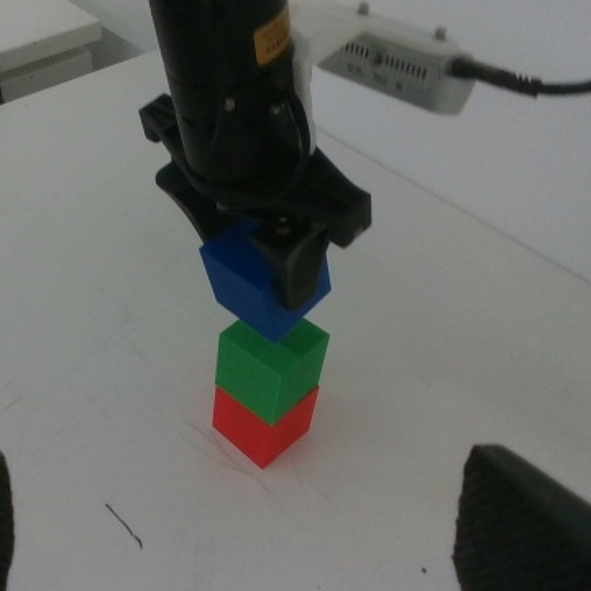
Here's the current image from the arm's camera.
(1) fingertips—the green cube at pixel (268, 371) distance (mm)? Answer in a sentence.
Solution: Measured from the fingertips, the green cube at pixel (268, 371) is 331mm away.
(2) Where along the depth axis is the red block at pixel (260, 440), counting from the camera (mm)? Answer in a sentence.
Solution: The distance from the camera to the red block at pixel (260, 440) is 496mm.
(3) What's the horizontal offset of the red block at pixel (260, 440) from the tool tip in this view (mm)? Answer in a sentence.
Solution: The horizontal offset in the image from the tool tip to the red block at pixel (260, 440) is 31mm right.
